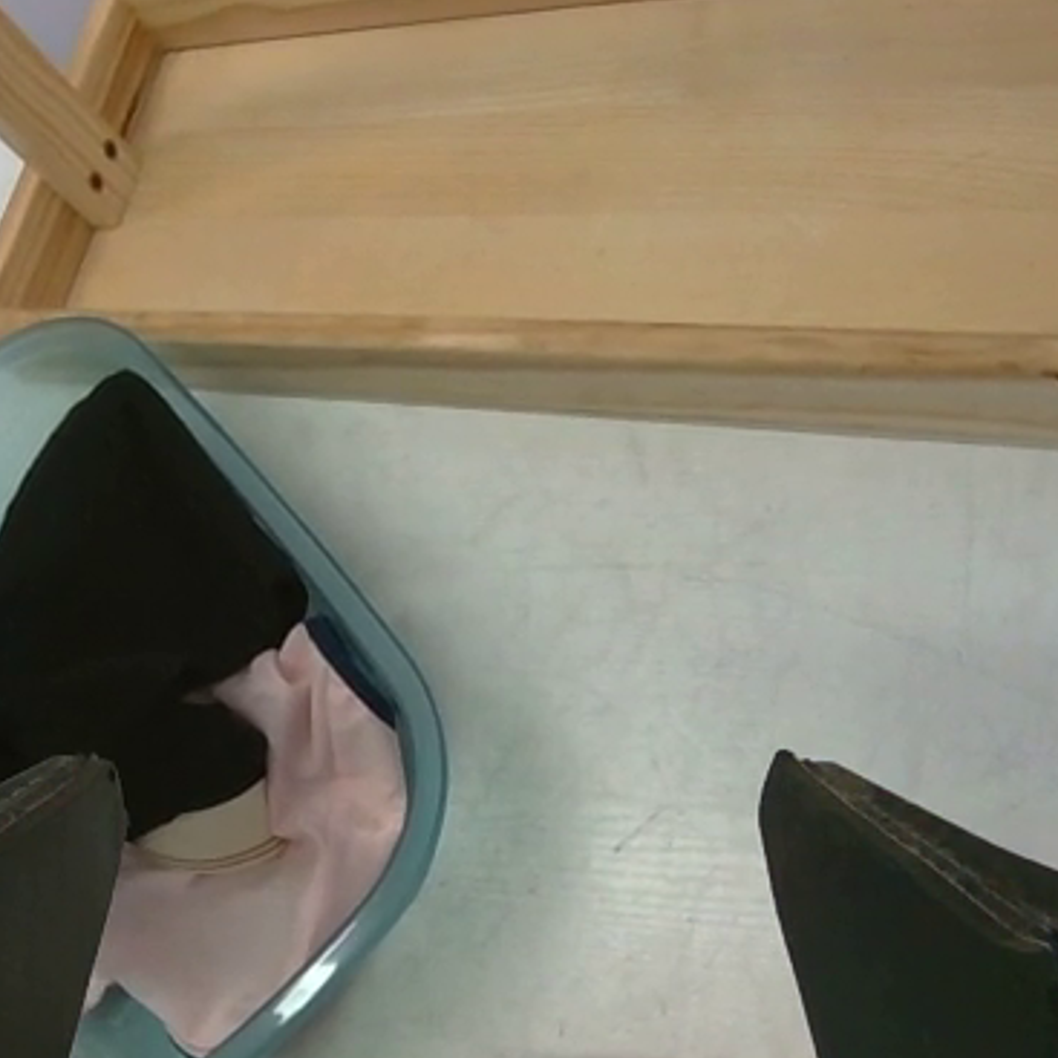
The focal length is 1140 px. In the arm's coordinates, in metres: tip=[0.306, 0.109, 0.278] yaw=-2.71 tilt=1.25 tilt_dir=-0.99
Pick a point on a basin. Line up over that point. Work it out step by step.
Basin: pixel (367, 938)
Going straight down, the gripper lands at: (749, 936)
Offset right in the picture ~ -0.110 m
Offset up in the picture ~ -0.004 m
Picture right, in the arm's axes = (cos(yaw), sin(yaw)) = (cos(-2.71), sin(-2.71)) = (-0.908, -0.418)
Picture up, in the arm's axes = (-sin(yaw), cos(yaw)) = (0.418, -0.908)
Move = offset right * picture right + offset up * picture up = -0.110 * (-0.908, -0.418) + (-0.004) * (0.418, -0.908) = (0.098, 0.050) m
New position = tip + move = (0.306, 0.109) + (0.098, 0.050) = (0.404, 0.159) m
Length of the move = sqrt(0.098**2 + 0.050**2) = 0.110 m
Already lined up (within 0.02 m)? 0.110 >= 0.02, so no
